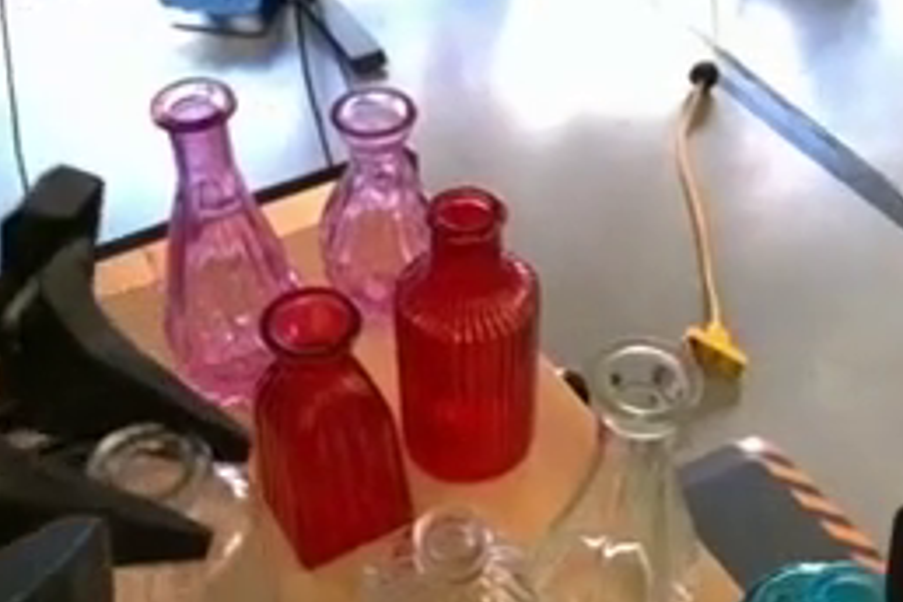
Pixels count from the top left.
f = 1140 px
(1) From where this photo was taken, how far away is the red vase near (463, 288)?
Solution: 429 millimetres
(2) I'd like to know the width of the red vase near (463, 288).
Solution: 55 millimetres
